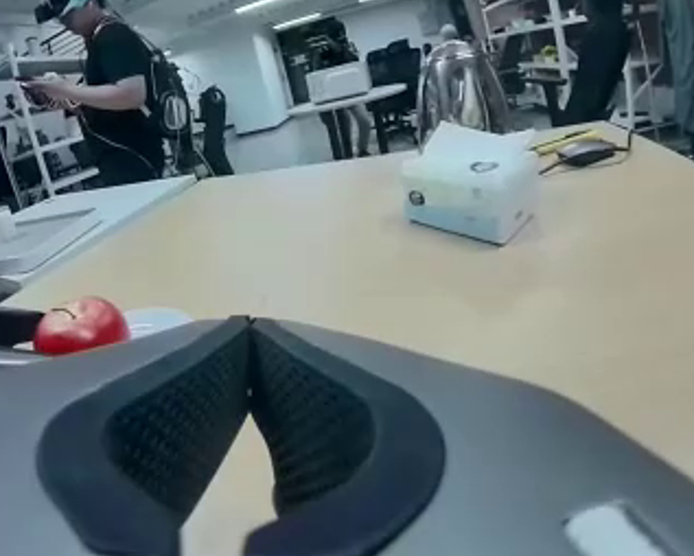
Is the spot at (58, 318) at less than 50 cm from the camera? Yes.
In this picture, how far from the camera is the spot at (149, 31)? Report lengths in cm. Depth: 327.2 cm.
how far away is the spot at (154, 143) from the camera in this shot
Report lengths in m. The spot at (154, 143) sits about 1.001 m away.
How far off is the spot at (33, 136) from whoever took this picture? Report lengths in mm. The spot at (33, 136) sits about 1769 mm away.
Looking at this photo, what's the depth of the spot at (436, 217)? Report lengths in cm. 39.6 cm.
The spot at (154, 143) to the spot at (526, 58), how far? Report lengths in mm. Roughly 4396 mm in a straight line.
